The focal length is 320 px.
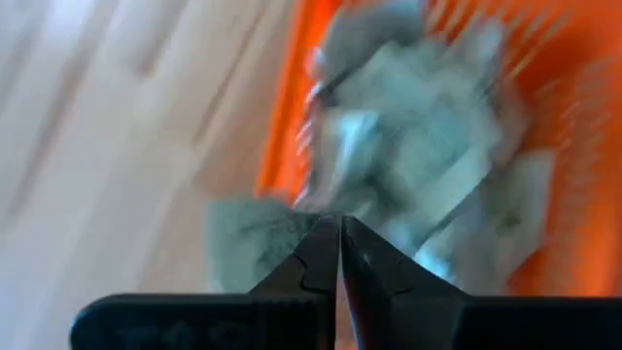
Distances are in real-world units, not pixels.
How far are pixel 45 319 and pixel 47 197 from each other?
74 millimetres

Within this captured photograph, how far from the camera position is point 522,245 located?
0.134 metres

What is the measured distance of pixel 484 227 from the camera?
129mm

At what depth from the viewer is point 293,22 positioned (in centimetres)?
17.8

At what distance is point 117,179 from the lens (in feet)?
0.621

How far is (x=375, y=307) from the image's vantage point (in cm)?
6.6

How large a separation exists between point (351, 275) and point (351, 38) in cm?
8.9

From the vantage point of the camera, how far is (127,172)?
0.188 metres

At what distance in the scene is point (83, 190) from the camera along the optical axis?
19.3cm

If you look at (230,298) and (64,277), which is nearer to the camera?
(230,298)

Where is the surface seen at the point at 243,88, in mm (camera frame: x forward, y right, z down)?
(180, -40, -51)

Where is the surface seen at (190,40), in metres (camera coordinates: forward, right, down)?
(0.189, -0.074, -0.084)

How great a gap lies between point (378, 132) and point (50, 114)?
0.213 m

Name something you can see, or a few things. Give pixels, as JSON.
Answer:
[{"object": "pale packet", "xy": [251, 246]}]

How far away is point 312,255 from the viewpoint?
7.5 cm

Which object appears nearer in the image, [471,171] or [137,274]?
[471,171]

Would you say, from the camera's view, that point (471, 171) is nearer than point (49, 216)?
Yes

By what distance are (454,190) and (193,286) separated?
144mm
